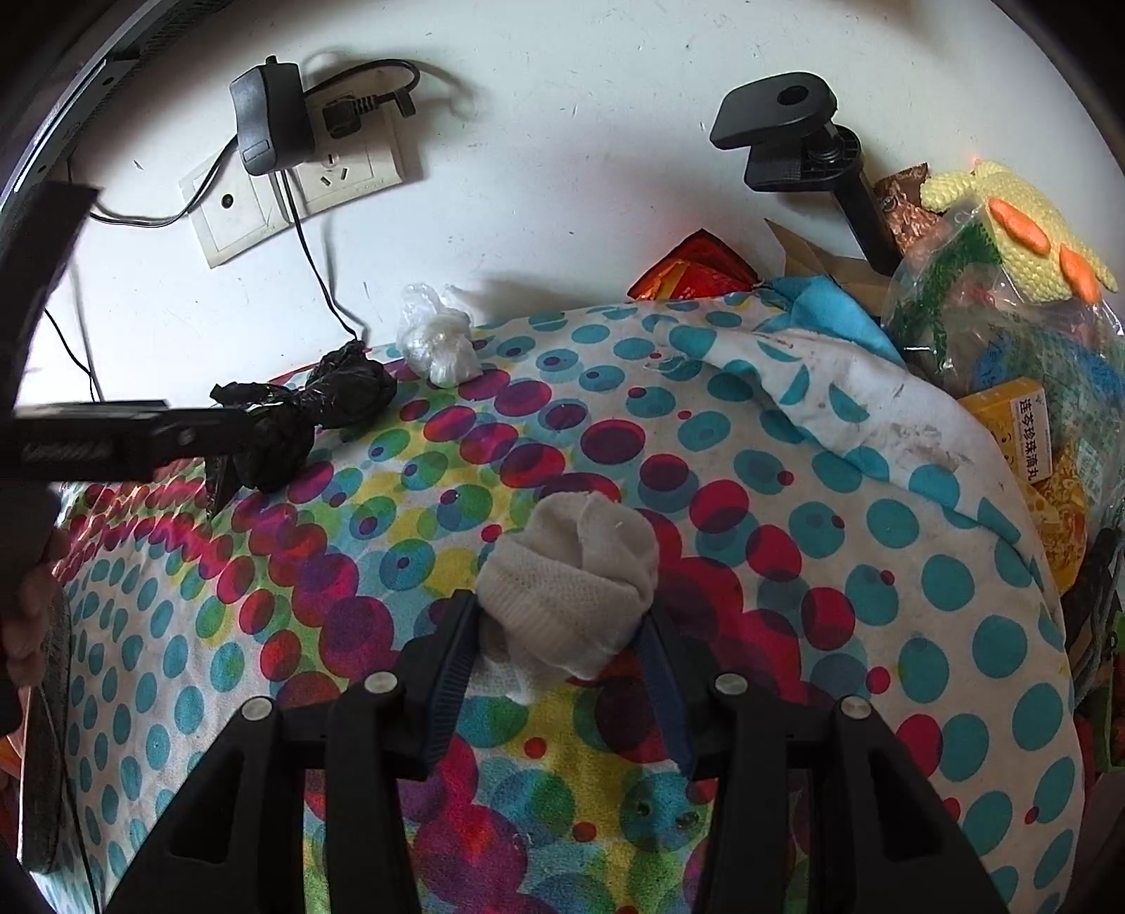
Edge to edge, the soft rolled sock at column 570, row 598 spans four centimetres.
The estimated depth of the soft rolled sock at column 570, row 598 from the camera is ten centimetres.
